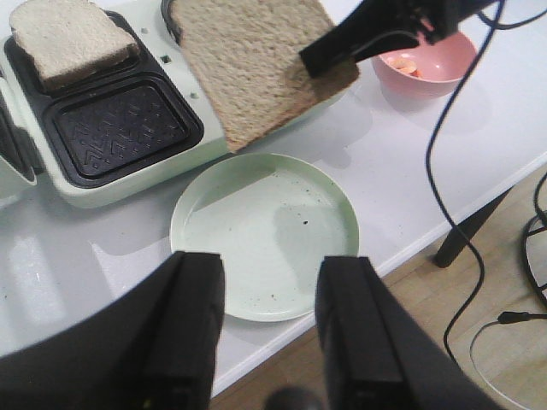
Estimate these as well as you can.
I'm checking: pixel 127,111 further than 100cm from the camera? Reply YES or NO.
NO.

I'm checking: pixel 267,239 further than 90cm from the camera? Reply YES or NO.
NO.

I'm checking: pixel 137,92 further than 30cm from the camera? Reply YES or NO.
YES.

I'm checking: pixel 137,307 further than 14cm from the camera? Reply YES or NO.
NO.

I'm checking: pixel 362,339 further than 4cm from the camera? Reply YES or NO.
YES.

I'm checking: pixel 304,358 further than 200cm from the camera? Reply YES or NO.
NO.

